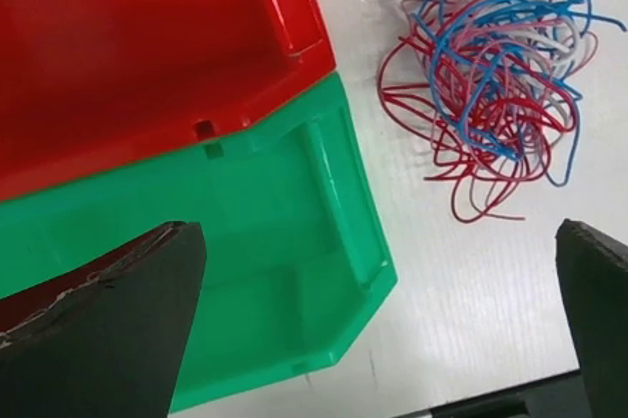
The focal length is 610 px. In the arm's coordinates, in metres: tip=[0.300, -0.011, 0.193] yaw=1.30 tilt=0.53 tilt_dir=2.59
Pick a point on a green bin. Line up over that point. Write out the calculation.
Green bin: at (268, 186)
Spot straight below the gripper: (332, 92)
Offset right in the picture ≈ -0.033 m
Offset up in the picture ≈ -0.059 m
Picture right, in the arm's axes = (cos(yaw), sin(yaw)) = (cos(1.30), sin(1.30)) = (0.267, 0.964)
Picture up, in the arm's axes = (-sin(yaw), cos(yaw)) = (-0.964, 0.267)
Move = offset right × picture right + offset up × picture up = -0.033 × (0.267, 0.964) + (-0.059) × (-0.964, 0.267) = (0.048, -0.048) m
Target = tip + move = (0.300, -0.011) + (0.048, -0.048) = (0.348, -0.059) m
Length of the move = √(0.048² + (-0.048)²) = 0.068 m
Lined up to begin with (within 0.02 m)? 0.068 ≥ 0.02, so no
